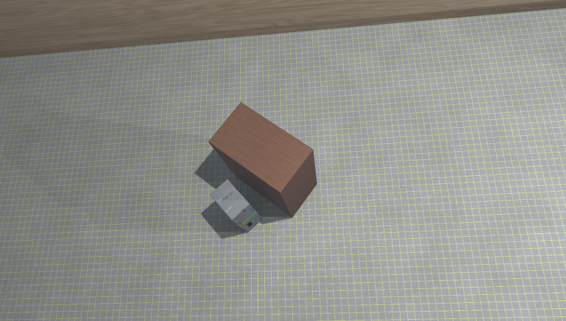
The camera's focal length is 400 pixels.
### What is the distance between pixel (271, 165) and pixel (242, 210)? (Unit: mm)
89

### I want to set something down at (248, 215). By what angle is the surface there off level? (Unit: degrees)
90

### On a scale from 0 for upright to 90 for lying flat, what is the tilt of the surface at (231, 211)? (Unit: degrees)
90

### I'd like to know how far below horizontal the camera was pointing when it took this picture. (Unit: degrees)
70

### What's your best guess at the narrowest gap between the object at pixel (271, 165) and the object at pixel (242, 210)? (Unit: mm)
20

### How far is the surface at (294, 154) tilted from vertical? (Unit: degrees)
90

